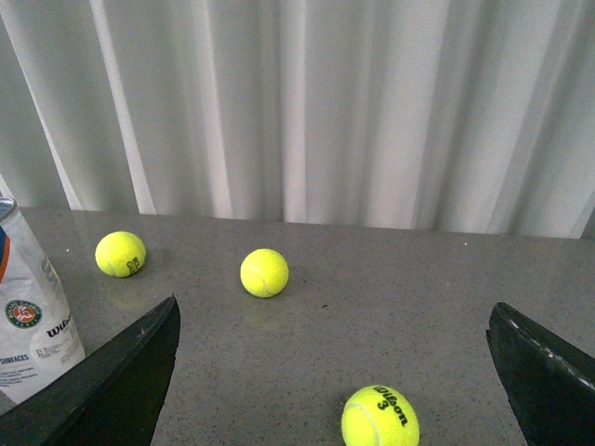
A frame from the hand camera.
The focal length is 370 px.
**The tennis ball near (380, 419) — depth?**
30.6 cm

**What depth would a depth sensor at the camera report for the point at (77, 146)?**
68.9 cm

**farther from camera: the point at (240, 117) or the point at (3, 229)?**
the point at (240, 117)

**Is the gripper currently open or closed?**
The gripper is open, with its two dark fingers spread well apart.

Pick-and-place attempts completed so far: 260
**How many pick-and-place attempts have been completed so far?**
A total of 260 pick-and-place attempts have been completed so far.

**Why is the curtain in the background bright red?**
The curtain in the background is not bright red; it is a pale grey or off-white colour.

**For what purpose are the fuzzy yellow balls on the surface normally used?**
They are normally used for playing tennis.

